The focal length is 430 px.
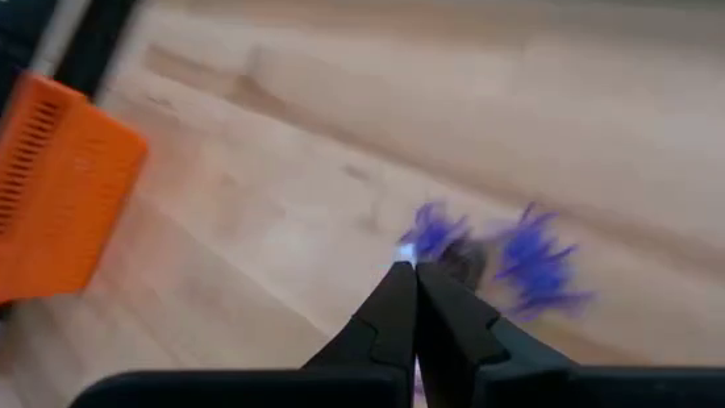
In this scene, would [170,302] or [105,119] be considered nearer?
[170,302]

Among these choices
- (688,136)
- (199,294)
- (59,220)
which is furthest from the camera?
(59,220)

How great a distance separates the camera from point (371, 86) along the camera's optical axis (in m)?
0.225

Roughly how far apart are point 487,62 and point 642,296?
115 millimetres

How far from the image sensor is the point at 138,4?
402mm

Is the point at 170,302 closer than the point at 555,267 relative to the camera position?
No

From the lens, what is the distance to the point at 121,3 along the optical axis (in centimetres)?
40.1

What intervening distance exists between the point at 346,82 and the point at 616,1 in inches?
5.16

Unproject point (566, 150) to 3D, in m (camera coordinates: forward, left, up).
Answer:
(0.163, -0.080, 0.021)

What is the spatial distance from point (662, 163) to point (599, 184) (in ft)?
0.069

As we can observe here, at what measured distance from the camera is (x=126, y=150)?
0.318 metres

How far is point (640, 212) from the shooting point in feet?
0.476

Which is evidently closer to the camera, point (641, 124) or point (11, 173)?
point (641, 124)

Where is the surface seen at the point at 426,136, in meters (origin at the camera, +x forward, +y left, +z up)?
(0.200, -0.030, 0.032)

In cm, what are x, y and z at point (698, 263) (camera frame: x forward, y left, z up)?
(13.3, -10.9, -1.9)

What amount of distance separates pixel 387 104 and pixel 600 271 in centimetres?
12.4

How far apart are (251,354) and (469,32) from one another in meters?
0.195

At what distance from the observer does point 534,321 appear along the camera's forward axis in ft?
0.509

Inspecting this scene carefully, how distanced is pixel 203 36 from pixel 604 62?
0.281 meters

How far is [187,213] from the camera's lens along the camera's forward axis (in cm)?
28.5

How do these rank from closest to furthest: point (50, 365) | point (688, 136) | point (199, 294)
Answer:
1. point (688, 136)
2. point (199, 294)
3. point (50, 365)

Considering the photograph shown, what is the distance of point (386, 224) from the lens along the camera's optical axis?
0.657ft

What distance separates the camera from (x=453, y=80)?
0.199 metres
